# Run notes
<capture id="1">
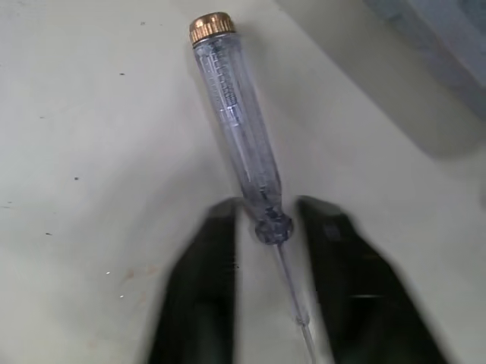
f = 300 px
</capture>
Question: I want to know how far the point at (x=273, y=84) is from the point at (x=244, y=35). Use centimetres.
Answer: 1.6

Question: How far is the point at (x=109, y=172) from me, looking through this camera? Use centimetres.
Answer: 9.6

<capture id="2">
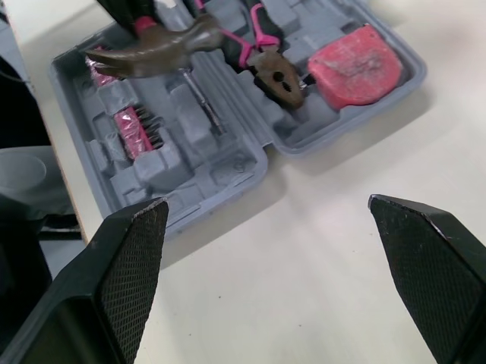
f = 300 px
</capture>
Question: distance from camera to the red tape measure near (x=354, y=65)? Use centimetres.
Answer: 20.8

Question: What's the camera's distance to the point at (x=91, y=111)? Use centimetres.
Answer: 25.1

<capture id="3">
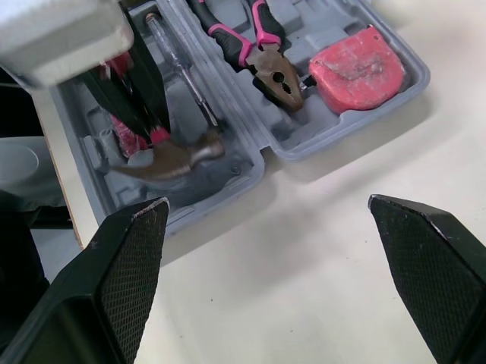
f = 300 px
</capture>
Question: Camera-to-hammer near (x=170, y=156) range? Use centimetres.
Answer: 18.9

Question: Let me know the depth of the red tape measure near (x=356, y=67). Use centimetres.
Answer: 20.3

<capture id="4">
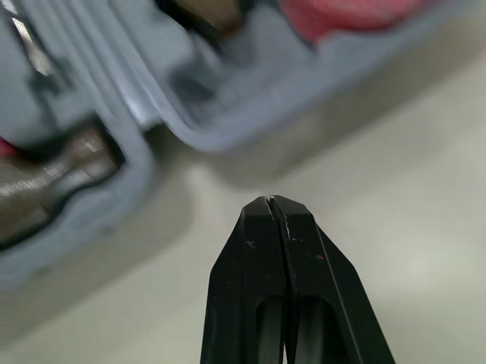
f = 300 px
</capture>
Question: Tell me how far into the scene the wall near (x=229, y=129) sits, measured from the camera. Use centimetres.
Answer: 8.9

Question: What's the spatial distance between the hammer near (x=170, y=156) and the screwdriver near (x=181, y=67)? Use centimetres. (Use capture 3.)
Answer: 8.7

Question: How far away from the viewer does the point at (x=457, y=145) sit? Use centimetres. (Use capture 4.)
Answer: 9.9

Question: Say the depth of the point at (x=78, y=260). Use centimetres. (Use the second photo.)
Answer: 6.3

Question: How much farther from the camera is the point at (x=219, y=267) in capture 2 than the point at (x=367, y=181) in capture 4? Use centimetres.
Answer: 9.7

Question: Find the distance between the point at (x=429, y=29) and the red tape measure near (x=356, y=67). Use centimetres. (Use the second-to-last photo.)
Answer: 7.6

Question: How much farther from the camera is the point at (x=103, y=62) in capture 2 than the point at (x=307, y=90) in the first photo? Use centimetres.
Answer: 6.9

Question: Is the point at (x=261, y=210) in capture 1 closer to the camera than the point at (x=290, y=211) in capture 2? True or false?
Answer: True.

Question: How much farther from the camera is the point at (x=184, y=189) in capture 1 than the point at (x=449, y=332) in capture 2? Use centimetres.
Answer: 3.2

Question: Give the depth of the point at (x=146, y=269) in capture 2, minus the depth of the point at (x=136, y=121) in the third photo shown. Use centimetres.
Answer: -9.5

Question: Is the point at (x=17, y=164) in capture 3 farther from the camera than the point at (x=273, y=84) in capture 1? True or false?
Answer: True.

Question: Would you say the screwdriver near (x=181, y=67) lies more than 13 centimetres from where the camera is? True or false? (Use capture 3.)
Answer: True.

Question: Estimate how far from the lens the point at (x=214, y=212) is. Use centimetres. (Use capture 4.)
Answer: 10.0

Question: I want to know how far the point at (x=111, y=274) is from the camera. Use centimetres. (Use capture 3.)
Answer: 6.0

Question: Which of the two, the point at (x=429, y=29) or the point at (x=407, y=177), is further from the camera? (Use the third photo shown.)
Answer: point at (x=429, y=29)

